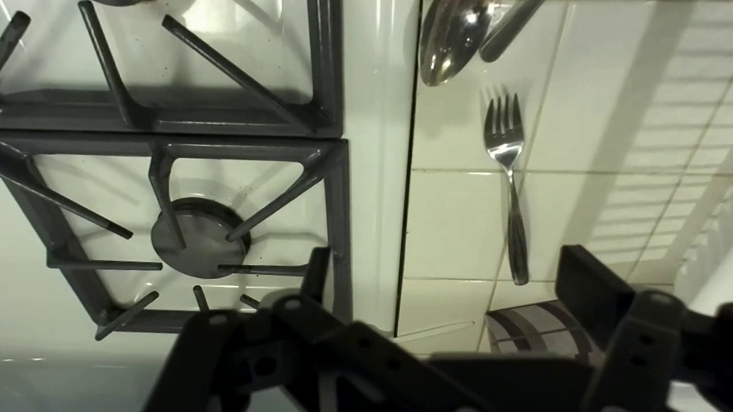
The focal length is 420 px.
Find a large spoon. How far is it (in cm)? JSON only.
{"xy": [456, 22], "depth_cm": 21.9}
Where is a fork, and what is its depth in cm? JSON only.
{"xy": [502, 129], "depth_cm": 27.5}
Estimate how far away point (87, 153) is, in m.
0.301
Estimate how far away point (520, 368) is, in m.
0.092
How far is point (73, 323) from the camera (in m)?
0.444
